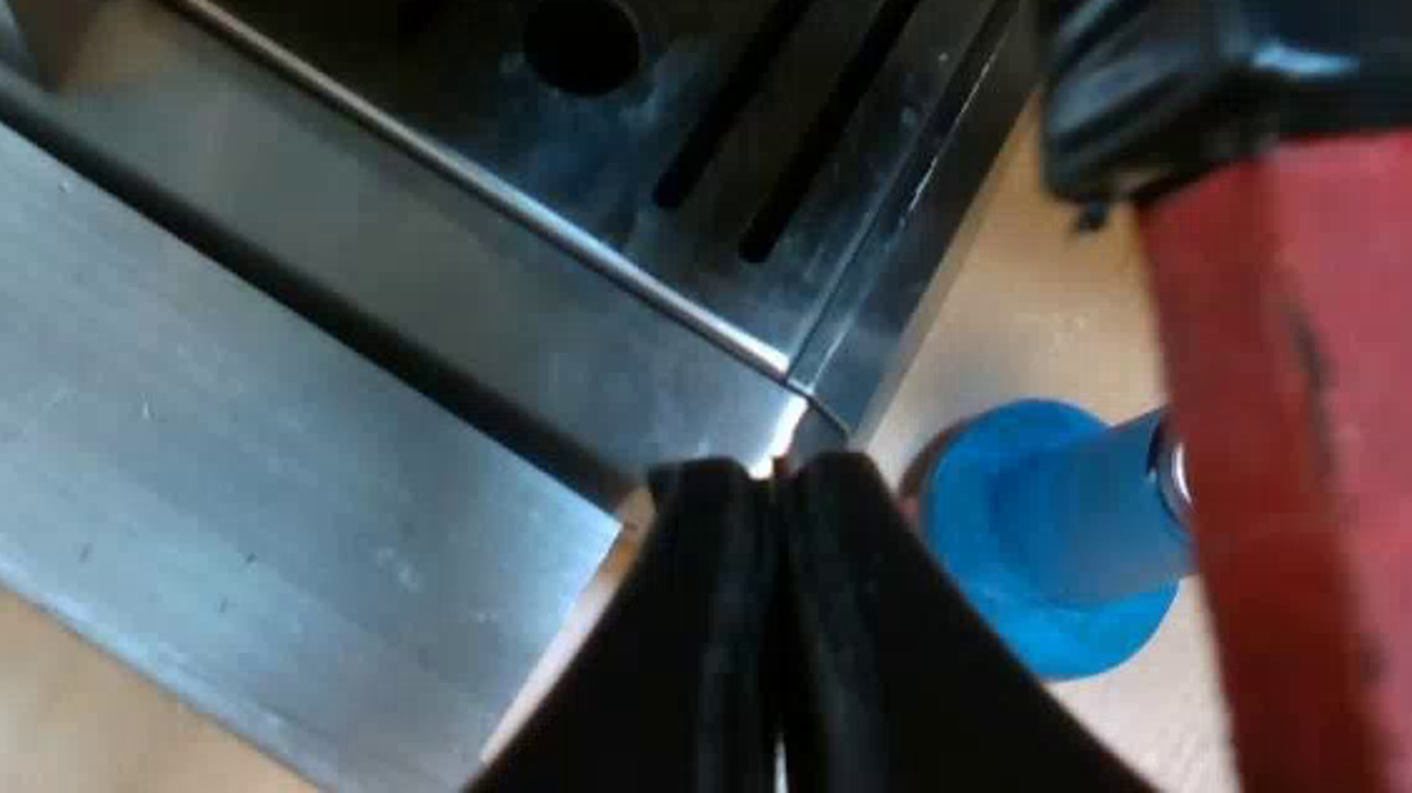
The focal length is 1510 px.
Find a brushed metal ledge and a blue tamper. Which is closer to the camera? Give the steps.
Brushed metal ledge: at (194, 444), depth ≈ 20.9 cm
Blue tamper: at (1060, 534), depth ≈ 25.3 cm
Comparison: 20.9 < 25.3
Closer to the camera: brushed metal ledge
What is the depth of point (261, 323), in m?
0.217
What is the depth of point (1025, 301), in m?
0.303
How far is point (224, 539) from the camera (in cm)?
20.6
